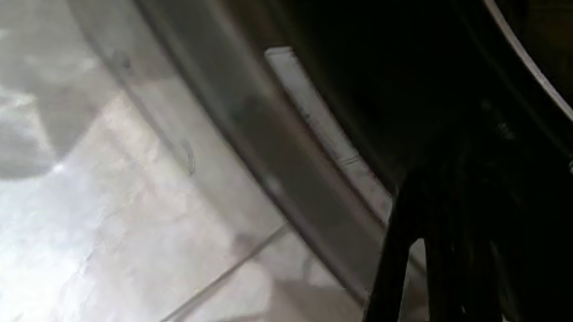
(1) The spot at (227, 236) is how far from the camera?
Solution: The spot at (227, 236) sits about 63.9 cm away.
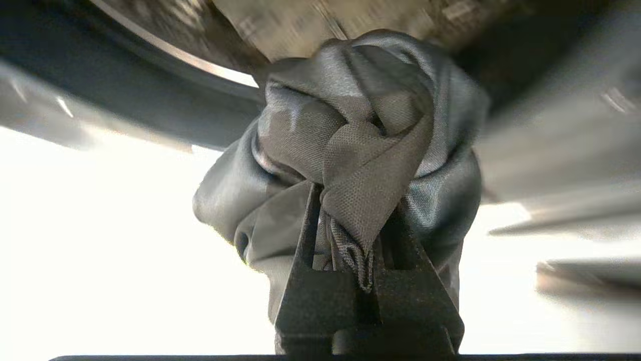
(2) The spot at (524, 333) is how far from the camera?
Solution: The spot at (524, 333) sits about 61.4 cm away.
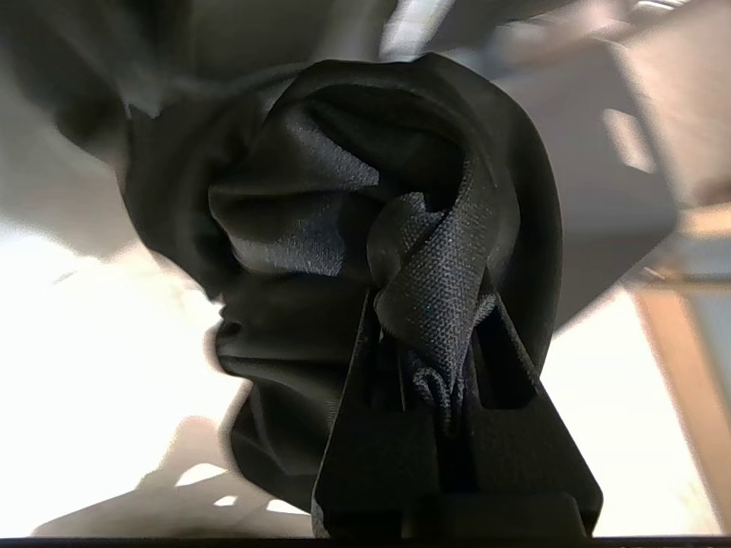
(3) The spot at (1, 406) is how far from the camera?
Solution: The spot at (1, 406) sits about 60.1 cm away.
